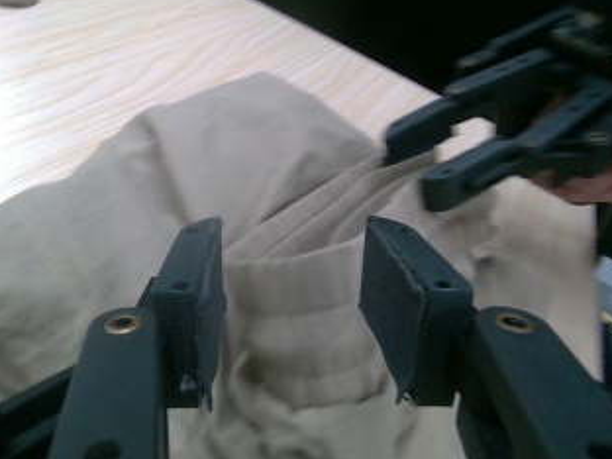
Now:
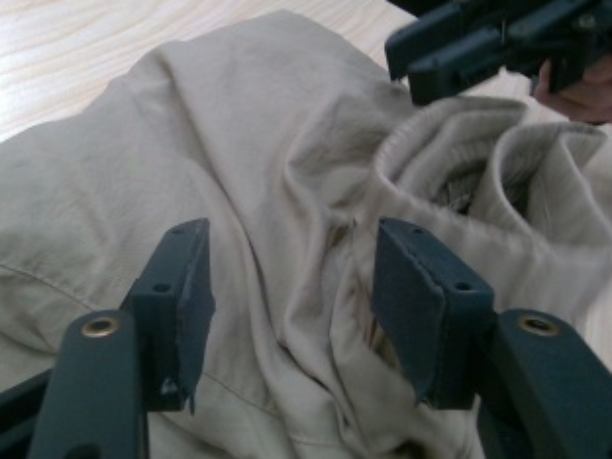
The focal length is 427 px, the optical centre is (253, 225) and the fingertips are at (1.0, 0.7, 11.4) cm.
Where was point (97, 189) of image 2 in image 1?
[83, 248]
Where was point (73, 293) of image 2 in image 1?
[59, 343]
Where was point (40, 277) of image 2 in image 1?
[29, 329]
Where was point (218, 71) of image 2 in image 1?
[199, 133]
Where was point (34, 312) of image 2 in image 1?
[22, 361]
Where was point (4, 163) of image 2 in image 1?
[0, 225]
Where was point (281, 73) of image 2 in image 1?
[256, 134]
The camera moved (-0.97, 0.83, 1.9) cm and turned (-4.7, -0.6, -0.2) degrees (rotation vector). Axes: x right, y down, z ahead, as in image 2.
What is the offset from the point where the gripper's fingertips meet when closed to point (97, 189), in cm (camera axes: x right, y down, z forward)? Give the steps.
In image 1: (83, 248)
Lens distortion: small
Without the rotation = (83, 248) rotated by (4.7, 0.6, 0.2) degrees = (88, 212)
Shift in y = 212 - 189 = 23 px
Pixels from centre = 212 - 225 = -13 px
Depth = (focal length · move down - pixels from centre · move ahead) / shift = (427 · 0.83 - (-13) · 1.9) / 23 = (354.41 - (-24.7)) / 23 = 379.11 / 23 = 16.5 cm
Right of the camera = (x - centre x) · depth / focal length = (97 - 253) · 16.5 / 427 = -6.0 cm
Down from the camera = (y - centre y) · depth / focal length = (189 - 225) · 16.5 / 427 = -1.4 cm
Offset = (right, down, depth) - fingertips = (-6.0, -1.4, 16.5) - (1.0, 0.7, 11.4) = (-7.0, -2.1, 5.1) cm
Between the fingers? no
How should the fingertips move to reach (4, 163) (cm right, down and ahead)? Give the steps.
In image 1: (0, 225)
Lens distortion: small
Without the rotation = (0, 225) rotated by (4.7, 0.6, 0.2) degrees = (5, 189)
Shift in y = 189 - 163 = 26 px
Pixels from centre = 189 - 225 = -36 px
Depth = (focal length · move down - pixels from centre · move ahead) / shift = (427 · 0.83 - (-36) · 1.9) / 26 = (354.41 - (-68.4)) / 26 = 422.81 / 26 = 16.3 cm
Right of the camera = (x - centre x) · depth / focal length = (4 - 253) · 16.3 / 427 = -9.5 cm
Down from the camera = (y - centre y) · depth / focal length = (163 - 225) · 16.3 / 427 = -2.4 cm
Offset = (right, down, depth) - fingertips = (-9.5, -2.4, 16.3) - (1.0, 0.7, 11.4) = (-10.5, -3.1, 4.9) cm
Between the fingers? no
